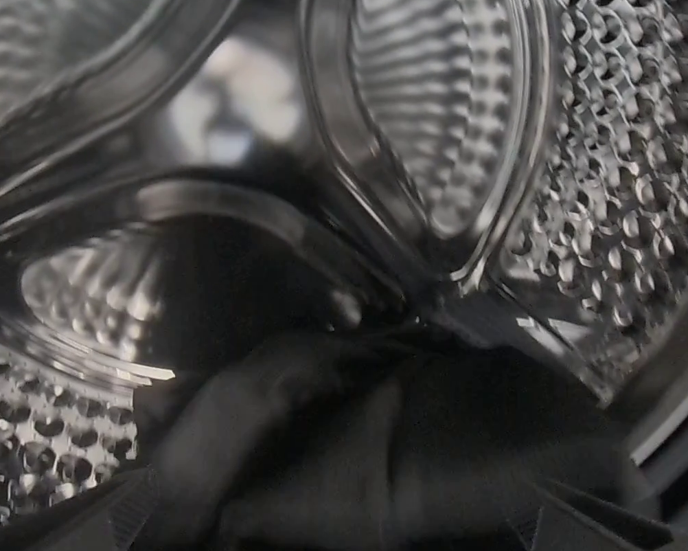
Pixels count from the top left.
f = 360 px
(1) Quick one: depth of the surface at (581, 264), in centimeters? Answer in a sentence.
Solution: The depth of the surface at (581, 264) is 25.5 cm.
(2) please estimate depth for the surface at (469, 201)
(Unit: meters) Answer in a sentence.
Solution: From the viewpoint of this photo, the surface at (469, 201) is 0.320 m away.
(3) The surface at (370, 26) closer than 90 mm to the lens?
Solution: No
